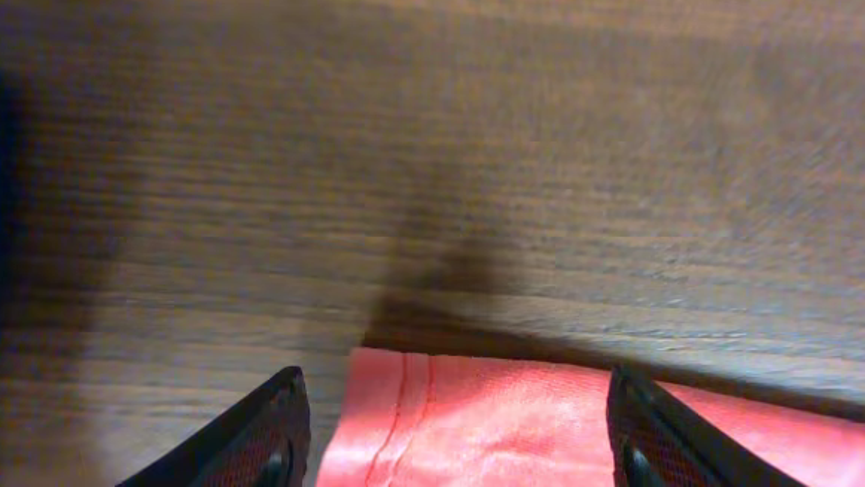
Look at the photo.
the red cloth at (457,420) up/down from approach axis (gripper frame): 2.2 centimetres down.
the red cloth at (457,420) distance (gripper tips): 2.5 centimetres.
